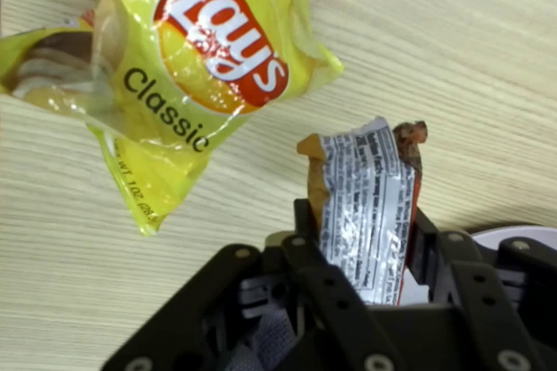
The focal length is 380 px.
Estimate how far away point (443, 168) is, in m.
0.27
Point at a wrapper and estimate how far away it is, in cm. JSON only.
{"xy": [365, 160], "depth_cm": 13.4}
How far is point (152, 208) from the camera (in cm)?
18.5
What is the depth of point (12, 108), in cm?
20.1
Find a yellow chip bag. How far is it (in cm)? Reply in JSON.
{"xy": [163, 68], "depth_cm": 13.8}
